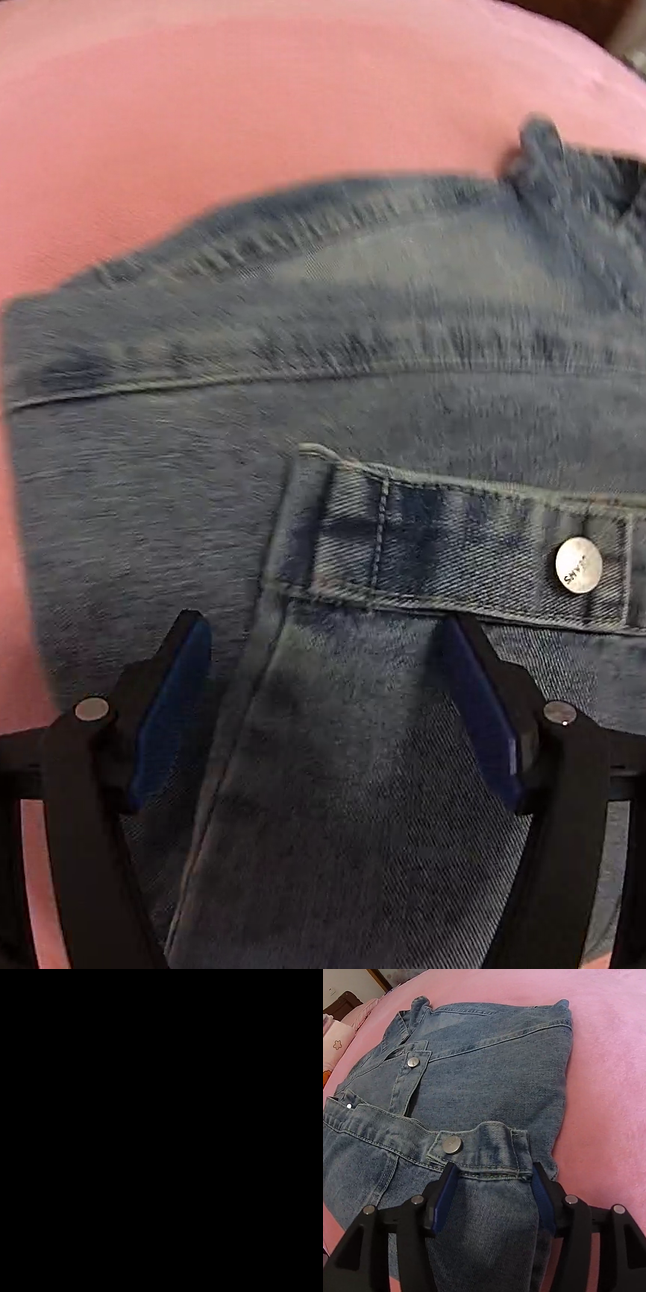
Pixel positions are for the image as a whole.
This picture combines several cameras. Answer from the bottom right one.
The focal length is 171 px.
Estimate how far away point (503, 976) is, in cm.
27.5
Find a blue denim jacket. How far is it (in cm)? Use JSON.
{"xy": [486, 1080], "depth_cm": 15.8}
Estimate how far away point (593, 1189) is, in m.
0.096
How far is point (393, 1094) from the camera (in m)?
0.192
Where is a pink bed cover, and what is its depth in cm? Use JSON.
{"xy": [632, 1069], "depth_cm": 11.2}
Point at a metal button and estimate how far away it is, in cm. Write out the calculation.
Location: (451, 1145)
Edge pixels: (442, 1150), (461, 1140)
Size in pixels = √((461 - 442)² + (1150 - 1140)²) = 21 px
Physical size ≈ 1.7 cm
Distance = focal length × physical size / size in pixels = 171 × 1.7 / 21 = 13.8 cm
